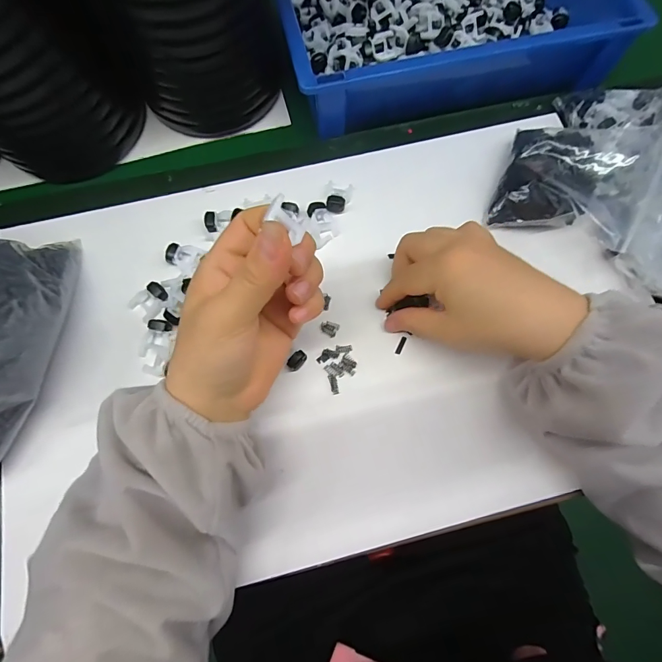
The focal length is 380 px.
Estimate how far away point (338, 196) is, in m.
0.320
